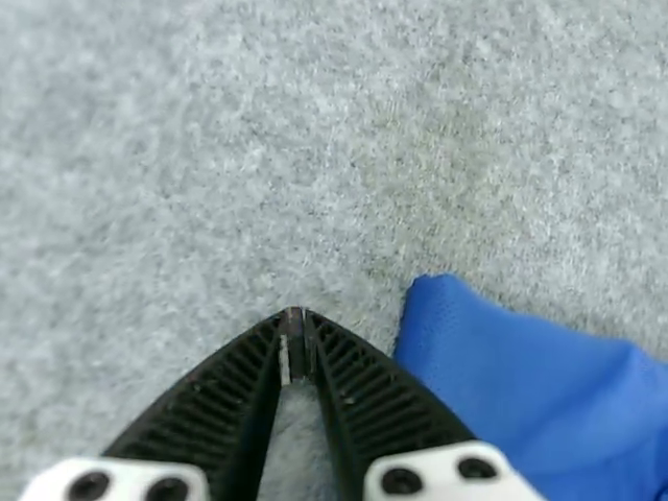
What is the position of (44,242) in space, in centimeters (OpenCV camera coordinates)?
(-6.3, 0.0, 10.8)

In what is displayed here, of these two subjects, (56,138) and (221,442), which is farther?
(56,138)

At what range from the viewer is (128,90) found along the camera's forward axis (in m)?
0.11

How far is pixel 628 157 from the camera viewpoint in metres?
0.17

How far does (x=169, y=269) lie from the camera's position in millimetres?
117

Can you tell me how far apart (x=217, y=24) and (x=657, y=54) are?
0.521 ft

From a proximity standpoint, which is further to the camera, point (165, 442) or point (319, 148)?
point (319, 148)

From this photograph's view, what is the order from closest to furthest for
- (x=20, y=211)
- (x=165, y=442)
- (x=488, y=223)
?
(x=165, y=442)
(x=20, y=211)
(x=488, y=223)

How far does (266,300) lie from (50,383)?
2.07 inches

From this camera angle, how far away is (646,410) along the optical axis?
14.9cm

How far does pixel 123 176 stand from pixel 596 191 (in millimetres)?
150

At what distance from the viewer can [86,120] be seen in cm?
11.1

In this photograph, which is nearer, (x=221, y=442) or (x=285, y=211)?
(x=221, y=442)

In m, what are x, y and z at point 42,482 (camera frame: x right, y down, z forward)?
(-0.042, 0.035, 0.070)

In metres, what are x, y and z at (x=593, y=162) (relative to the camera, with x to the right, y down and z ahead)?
(0.093, -0.028, 0.164)

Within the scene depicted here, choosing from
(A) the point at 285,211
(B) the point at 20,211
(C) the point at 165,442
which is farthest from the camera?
(A) the point at 285,211

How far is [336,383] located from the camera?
0.321ft

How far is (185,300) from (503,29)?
12.9 cm

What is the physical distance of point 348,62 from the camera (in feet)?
0.44

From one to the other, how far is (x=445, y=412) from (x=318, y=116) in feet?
0.27

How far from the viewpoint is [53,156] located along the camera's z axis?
0.357 feet

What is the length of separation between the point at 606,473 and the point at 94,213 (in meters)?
0.17

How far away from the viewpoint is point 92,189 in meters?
0.11
